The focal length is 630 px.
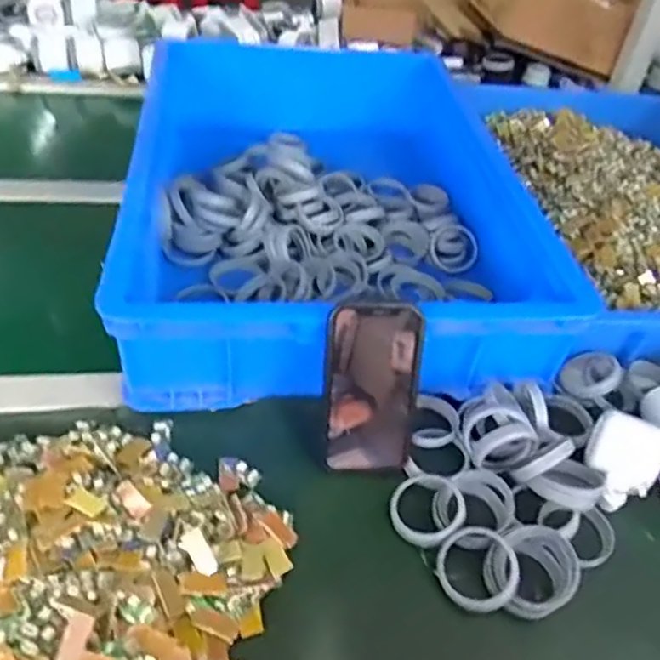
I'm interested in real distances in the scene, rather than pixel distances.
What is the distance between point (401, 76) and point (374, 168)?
0.157m

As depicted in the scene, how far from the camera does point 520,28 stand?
4.316 feet

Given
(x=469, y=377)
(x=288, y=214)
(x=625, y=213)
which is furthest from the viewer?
(x=625, y=213)

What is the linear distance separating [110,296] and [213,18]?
3.329 feet

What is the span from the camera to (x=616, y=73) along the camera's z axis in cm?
129.4

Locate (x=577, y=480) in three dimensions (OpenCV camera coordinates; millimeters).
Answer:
(213, 130, 546)

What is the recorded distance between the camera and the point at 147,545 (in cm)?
45.0

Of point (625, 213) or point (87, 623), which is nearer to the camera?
point (87, 623)

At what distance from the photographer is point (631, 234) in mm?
815

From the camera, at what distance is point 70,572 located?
42.5cm

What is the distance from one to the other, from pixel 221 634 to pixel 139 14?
1.228m

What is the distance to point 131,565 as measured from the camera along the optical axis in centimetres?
43.9

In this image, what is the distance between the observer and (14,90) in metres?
1.101

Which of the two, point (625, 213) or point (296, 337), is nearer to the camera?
point (296, 337)

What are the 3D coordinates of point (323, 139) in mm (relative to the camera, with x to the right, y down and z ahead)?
(-11, -315, 1049)

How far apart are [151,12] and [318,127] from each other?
53.0 centimetres

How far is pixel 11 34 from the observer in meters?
1.132

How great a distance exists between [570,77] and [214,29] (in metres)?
0.746

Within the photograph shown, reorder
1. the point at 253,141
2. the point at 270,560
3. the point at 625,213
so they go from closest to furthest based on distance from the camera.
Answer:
the point at 270,560
the point at 625,213
the point at 253,141

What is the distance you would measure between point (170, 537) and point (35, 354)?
3.492 feet

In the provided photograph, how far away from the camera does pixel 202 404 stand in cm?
57.1

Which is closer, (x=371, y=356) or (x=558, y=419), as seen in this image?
(x=371, y=356)

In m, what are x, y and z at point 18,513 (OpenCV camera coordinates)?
(-0.225, 0.132, 0.457)
